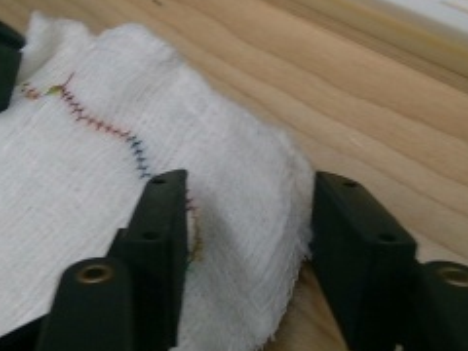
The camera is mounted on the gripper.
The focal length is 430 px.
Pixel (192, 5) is 0.000 m above the tabletop.
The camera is 0.106 m above the tabletop.
